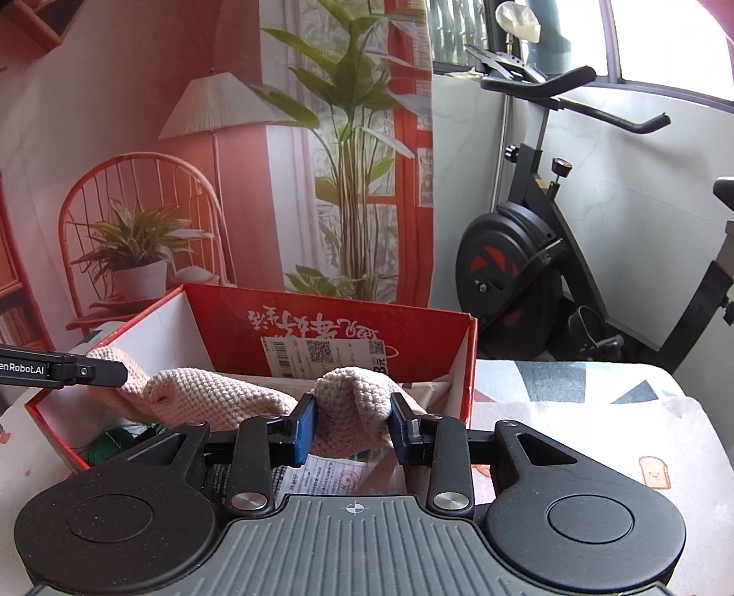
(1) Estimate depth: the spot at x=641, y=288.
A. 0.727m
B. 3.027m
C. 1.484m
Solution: A. 0.727m
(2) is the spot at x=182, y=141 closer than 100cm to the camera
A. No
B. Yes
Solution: B. Yes
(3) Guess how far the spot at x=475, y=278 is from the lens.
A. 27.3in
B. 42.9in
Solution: B. 42.9in
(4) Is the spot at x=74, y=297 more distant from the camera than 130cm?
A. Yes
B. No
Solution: B. No
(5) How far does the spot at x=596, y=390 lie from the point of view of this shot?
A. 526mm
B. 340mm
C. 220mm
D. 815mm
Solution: B. 340mm
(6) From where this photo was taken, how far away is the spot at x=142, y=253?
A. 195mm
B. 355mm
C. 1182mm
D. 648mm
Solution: D. 648mm
